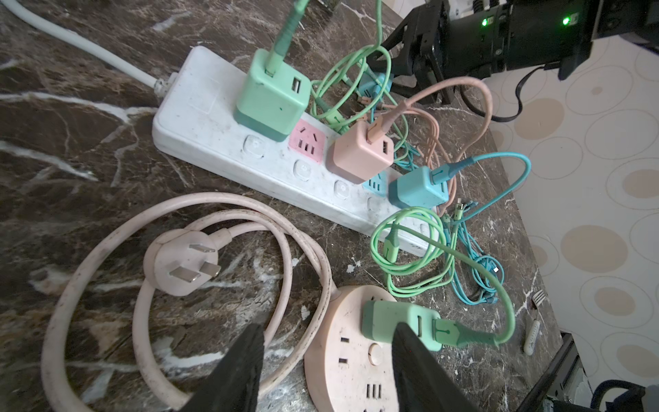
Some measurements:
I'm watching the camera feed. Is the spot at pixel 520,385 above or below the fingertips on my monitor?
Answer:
below
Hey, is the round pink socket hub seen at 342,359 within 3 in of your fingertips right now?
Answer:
nope
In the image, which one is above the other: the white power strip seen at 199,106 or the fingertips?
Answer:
the white power strip seen at 199,106
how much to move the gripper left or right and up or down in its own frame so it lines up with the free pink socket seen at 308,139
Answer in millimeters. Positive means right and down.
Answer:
[-13, -45]
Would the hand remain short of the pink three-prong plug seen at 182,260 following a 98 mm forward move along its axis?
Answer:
nope
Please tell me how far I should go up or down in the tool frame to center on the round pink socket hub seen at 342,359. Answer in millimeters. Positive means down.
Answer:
81
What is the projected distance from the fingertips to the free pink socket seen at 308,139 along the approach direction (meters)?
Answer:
0.15
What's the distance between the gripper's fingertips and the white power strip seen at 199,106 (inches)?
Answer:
6
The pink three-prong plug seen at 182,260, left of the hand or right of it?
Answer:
left
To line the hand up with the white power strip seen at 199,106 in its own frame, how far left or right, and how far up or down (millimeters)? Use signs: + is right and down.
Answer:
[-84, -74]
